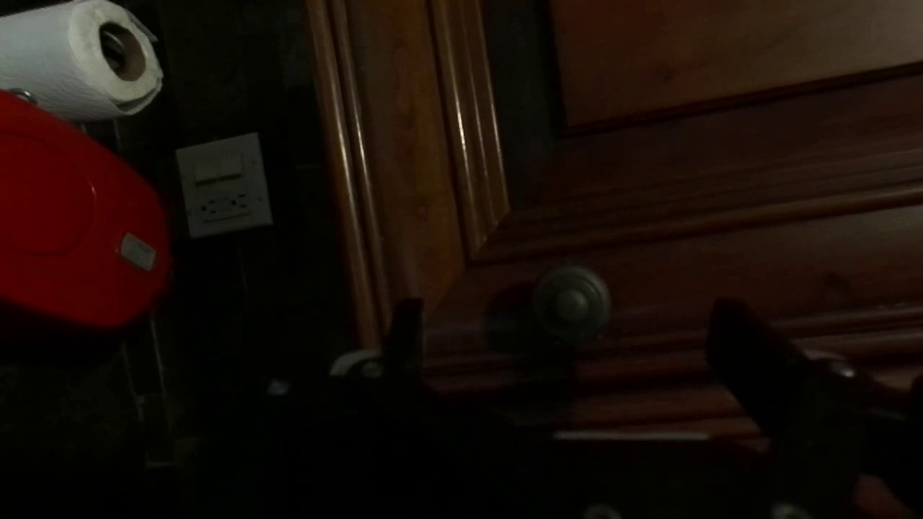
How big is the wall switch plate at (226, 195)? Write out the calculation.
True size: about 11.1 cm
Edges: (216, 141), (232, 230)
Size in the image = sqrt((232 - 216)^2 + (230 - 141)^2) = 90 px
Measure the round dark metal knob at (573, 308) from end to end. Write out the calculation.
True size: about 2.7 cm
Edges: (563, 266), (581, 341)
Size in the image = sqrt((581 - 563)^2 + (341 - 266)^2) = 77 px
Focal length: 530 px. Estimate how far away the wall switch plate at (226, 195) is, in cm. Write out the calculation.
Distance = focal length * true size / size in the image = 530 * 11.1 / 90 = 65.4 cm
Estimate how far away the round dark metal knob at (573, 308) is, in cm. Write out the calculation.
Distance = focal length * true size / size in the image = 530 * 2.7 / 77 = 18.6 cm
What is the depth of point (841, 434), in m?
0.09
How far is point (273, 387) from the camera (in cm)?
10.6
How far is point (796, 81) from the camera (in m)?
0.19
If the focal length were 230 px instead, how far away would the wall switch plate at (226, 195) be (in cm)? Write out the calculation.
Distance = focal length * true size / size in the image = 230 * 11.1 / 90 = 28.4 cm
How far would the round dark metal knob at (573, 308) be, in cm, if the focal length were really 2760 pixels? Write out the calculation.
Distance = focal length * true size / size in the image = 2760 * 2.7 / 77 = 96.8 cm
